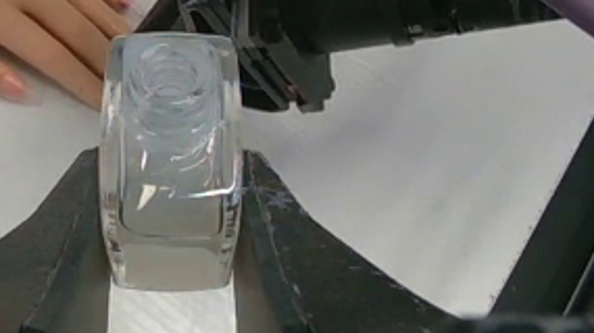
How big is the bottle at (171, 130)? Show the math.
True size ≈ 4.3 cm
Endpoints: (171, 34), (171, 290)
Size in the image = 290 - 34 = 256 px
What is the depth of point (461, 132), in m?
0.44
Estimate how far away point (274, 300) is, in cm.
8.6
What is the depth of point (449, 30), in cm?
30.2
